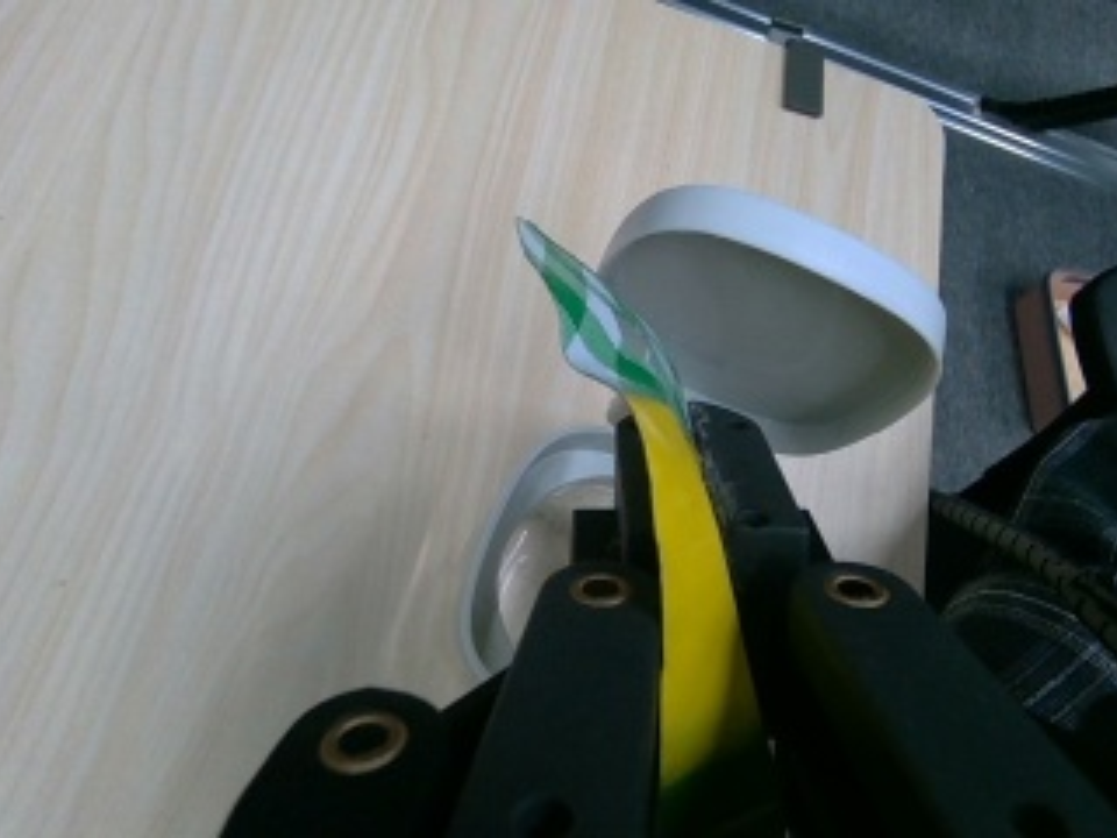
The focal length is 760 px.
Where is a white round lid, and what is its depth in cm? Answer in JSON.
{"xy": [797, 322], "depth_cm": 16.6}
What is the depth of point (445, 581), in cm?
28.0
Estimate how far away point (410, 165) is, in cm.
32.4
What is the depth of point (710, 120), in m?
0.37
